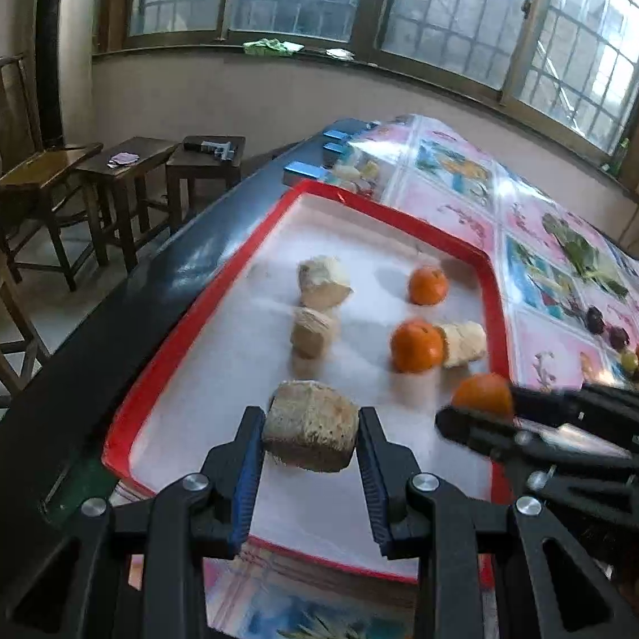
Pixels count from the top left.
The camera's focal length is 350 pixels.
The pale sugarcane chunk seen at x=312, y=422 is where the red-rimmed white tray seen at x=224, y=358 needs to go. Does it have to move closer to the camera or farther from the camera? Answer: closer
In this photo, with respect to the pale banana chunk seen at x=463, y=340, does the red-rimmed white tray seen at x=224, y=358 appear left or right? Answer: left
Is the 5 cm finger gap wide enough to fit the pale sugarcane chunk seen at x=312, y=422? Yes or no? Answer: yes
